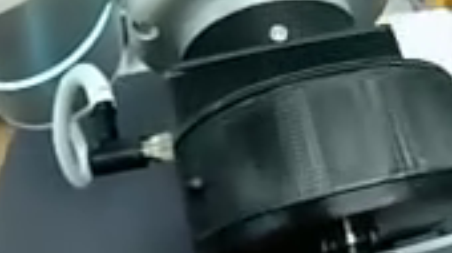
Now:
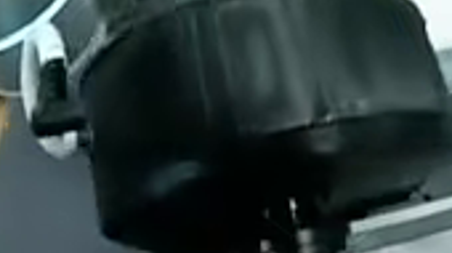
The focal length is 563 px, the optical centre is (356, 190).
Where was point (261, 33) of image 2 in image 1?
[347, 107]
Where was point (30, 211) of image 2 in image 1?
[36, 237]
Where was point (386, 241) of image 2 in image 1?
out of view
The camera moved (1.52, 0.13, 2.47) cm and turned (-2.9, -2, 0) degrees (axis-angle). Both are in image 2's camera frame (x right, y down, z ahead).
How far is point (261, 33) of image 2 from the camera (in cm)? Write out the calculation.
Same point in image 1: (347, 107)
Lens distortion: too large to triangulate
Depth by eye ≈ 7.3 cm
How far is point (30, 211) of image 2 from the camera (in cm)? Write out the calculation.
Same point in image 1: (36, 237)
Lens distortion: too large to triangulate
Depth by eye ≈ 46.0 cm
